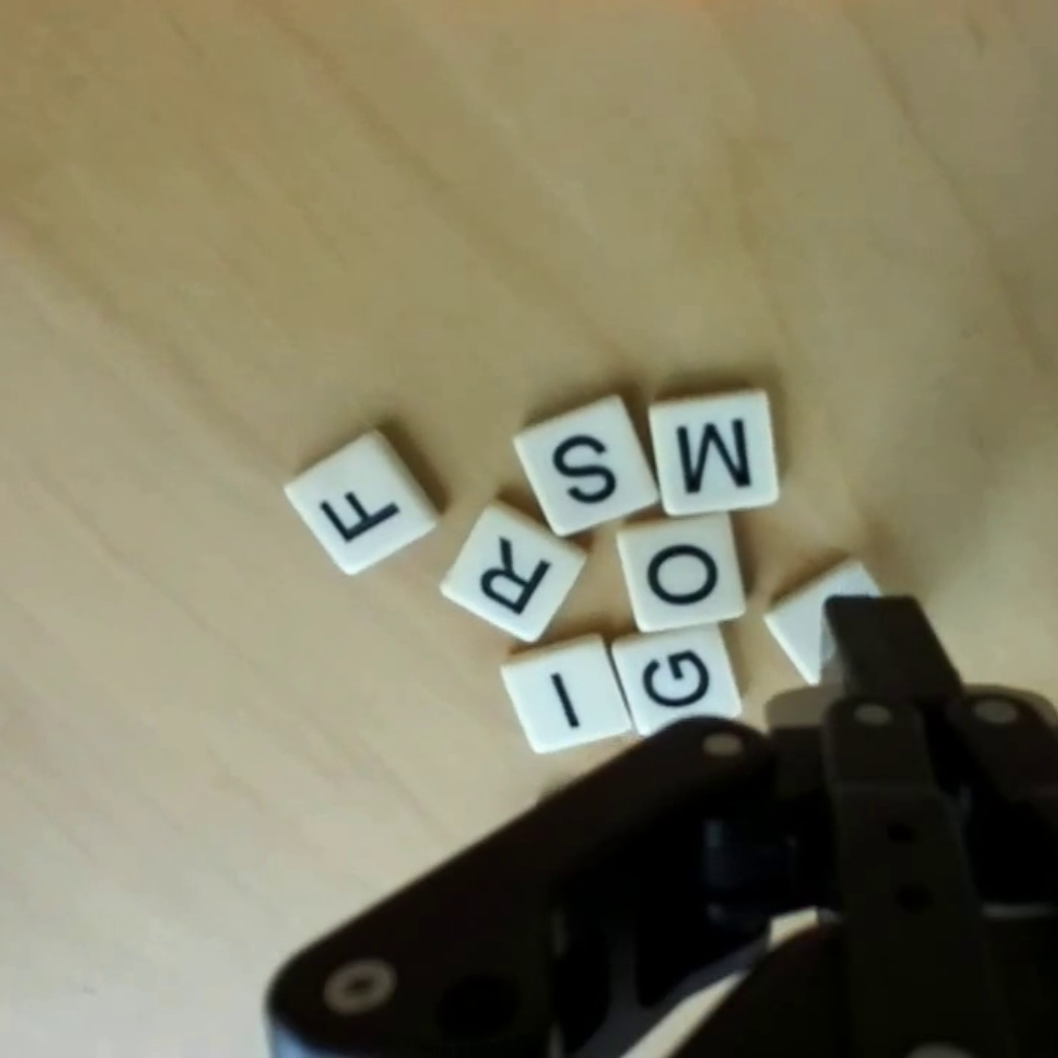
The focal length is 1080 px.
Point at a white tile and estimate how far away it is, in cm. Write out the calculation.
Location: (360, 501)
Endpoints: (328, 457), (395, 551)
Size in the image = sqrt((395 - 328)^2 + (551 - 457)^2) = 115 px
True size ≈ 1.8 cm
Depth = focal length * true size / size in the image = 1080 * 1.8 / 115 = 16.9 cm
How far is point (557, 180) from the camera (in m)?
0.159
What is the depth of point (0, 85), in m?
0.158
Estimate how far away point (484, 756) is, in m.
0.195
